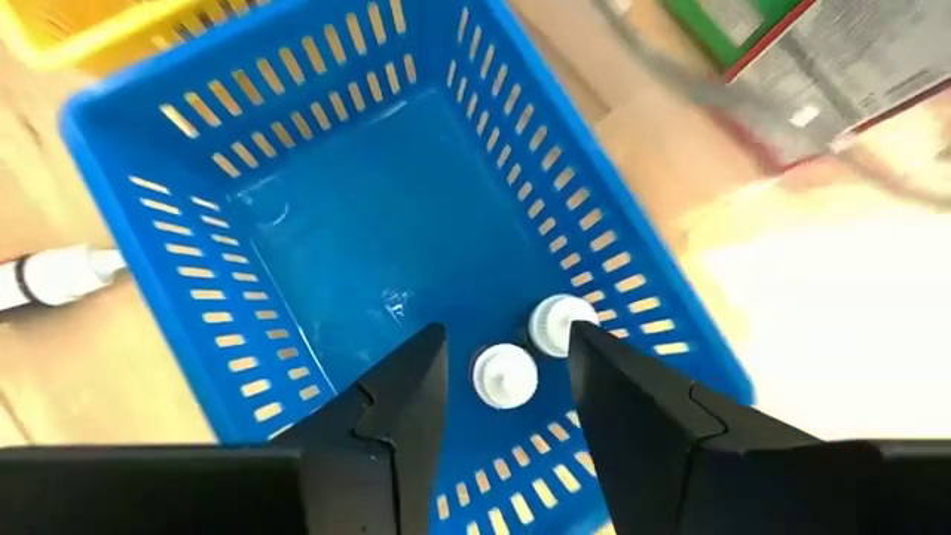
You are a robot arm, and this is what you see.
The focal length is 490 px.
Do you need to move left to be aligned with the small bottle at column 54, row 275?
Yes
to get to the white cap at column 502, row 369, which way does the gripper go and how far on each axis
3 mm to the left, 14 mm down, 13 mm forward
Would the gripper still be short of the small bottle at column 54, row 275 after advancing 60 mm in the direction it points?
No
